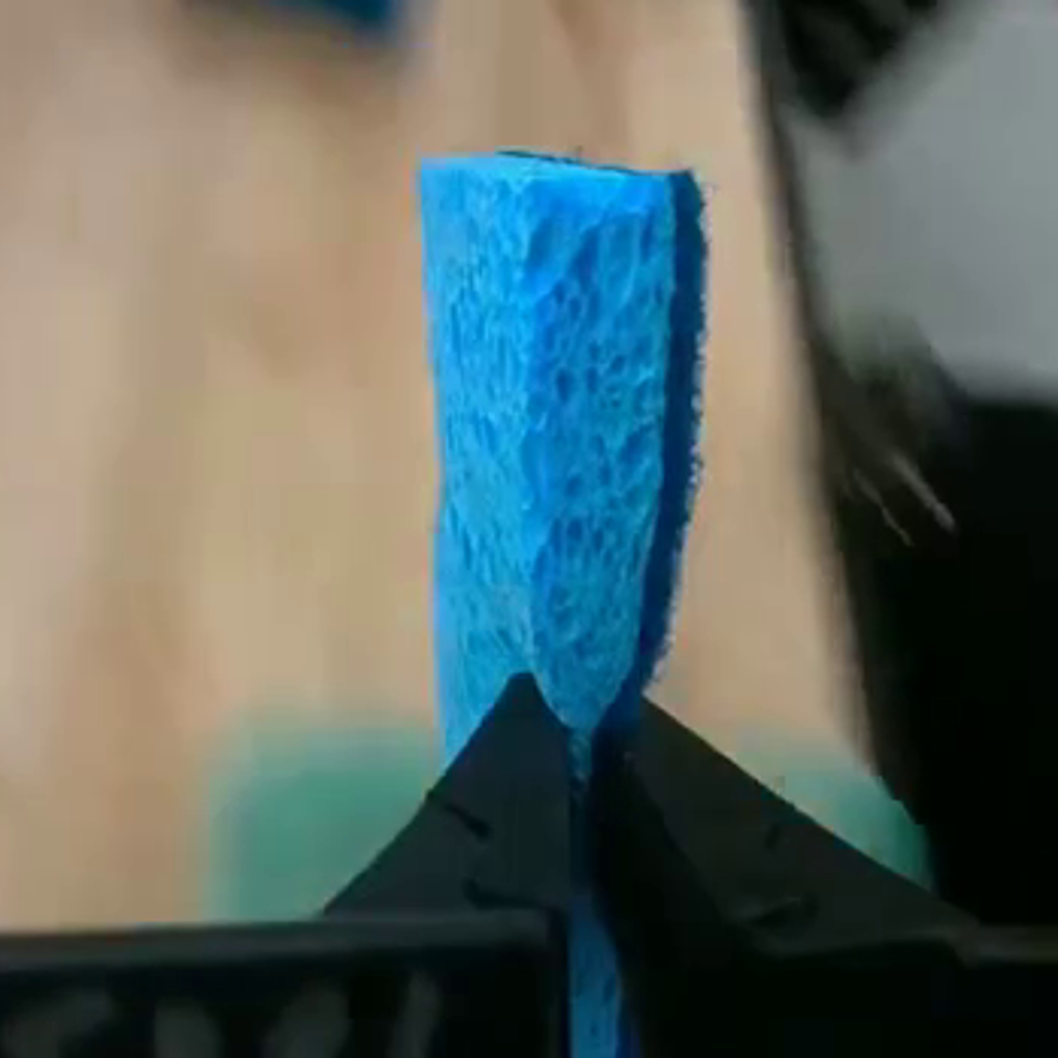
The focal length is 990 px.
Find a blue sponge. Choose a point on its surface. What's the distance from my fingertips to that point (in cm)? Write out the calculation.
Where the fingertips would meet: at (593, 728), depth ≈ 11.0 cm
Blue sponge: at (565, 241), depth ≈ 8.9 cm
Forward = object depth - fingertip depth = 8.9 - 11.0 = -2.1 cm
Right of the fingertips ≈ -0.4 cm
Down from the fingertips ≈ -4.8 cm
Straight-line distance = √(forward² + right² + down²) = √((-2.1)² + (-0.4)² + (-4.8)²) = 5.3 cm
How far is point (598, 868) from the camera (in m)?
0.095
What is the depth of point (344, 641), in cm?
31.0
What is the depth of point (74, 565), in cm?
29.2
